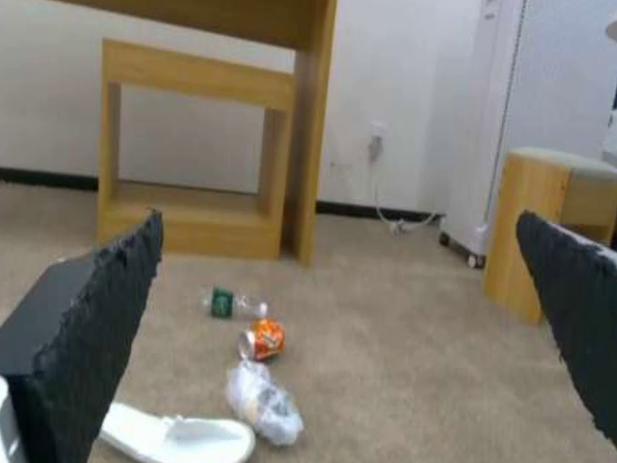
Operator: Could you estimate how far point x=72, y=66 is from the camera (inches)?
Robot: The depth is 70 inches.
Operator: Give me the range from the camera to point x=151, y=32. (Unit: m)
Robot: 1.85 meters from the camera.
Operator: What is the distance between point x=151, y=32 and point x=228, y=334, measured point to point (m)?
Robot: ~1.25 meters
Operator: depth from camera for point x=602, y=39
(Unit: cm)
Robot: The camera is 173 centimeters from point x=602, y=39.
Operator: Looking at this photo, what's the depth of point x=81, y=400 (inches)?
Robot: 3 inches, roughly.
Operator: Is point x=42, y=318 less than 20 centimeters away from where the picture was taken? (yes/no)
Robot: yes
